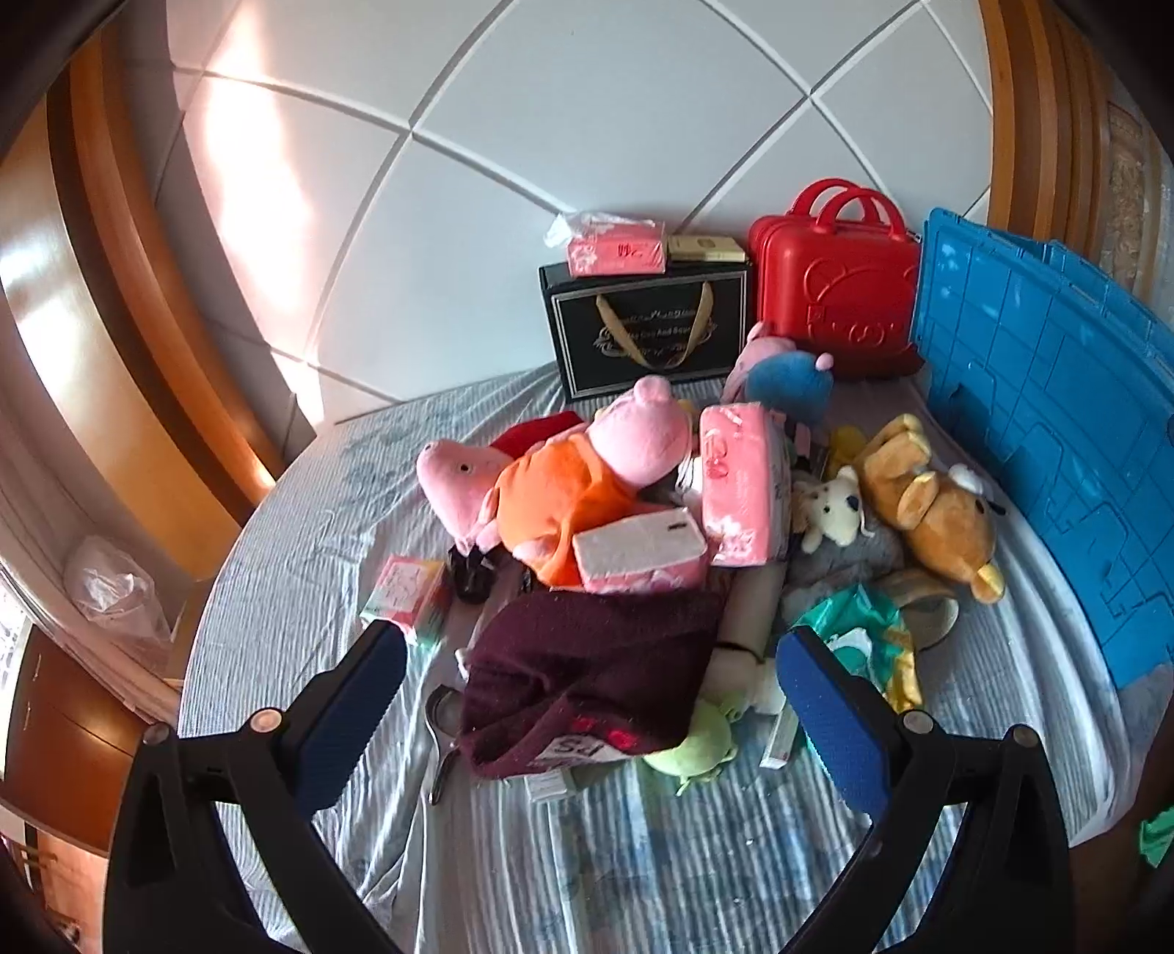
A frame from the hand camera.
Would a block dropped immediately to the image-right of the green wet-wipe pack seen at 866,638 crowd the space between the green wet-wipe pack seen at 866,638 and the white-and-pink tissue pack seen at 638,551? No
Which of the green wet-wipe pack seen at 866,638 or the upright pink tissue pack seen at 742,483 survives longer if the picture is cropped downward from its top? The green wet-wipe pack
